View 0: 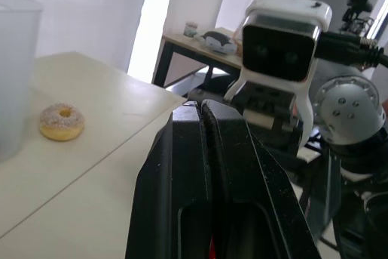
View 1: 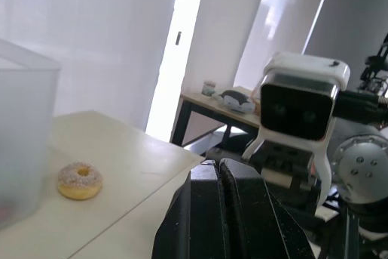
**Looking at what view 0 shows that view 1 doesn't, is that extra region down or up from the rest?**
down

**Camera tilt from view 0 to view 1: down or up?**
up

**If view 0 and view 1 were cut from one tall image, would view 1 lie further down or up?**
up

